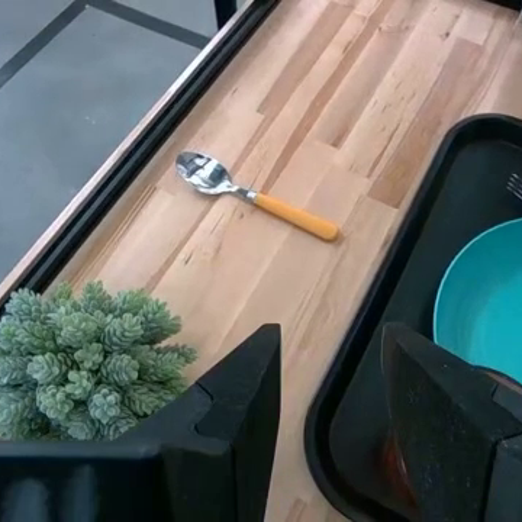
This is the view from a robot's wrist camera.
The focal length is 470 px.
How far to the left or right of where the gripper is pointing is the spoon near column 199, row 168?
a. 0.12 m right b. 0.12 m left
b.

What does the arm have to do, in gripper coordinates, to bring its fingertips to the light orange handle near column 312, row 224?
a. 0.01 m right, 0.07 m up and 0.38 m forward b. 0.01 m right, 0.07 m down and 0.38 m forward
b.

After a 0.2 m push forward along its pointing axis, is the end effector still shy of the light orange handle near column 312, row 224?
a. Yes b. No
a.

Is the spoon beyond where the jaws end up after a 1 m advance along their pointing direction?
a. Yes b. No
b.

